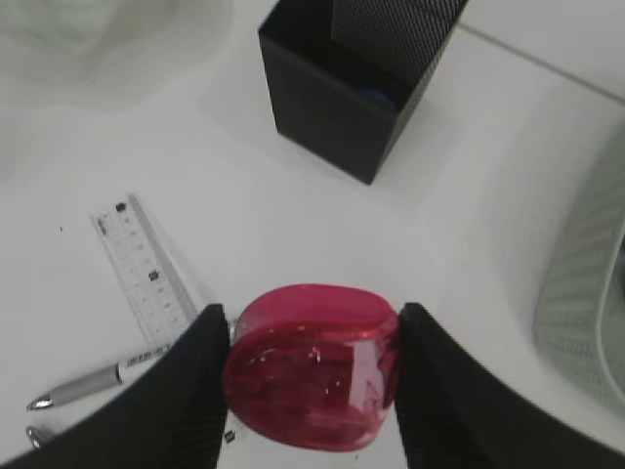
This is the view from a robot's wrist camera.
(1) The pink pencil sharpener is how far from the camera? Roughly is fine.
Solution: ~10 centimetres
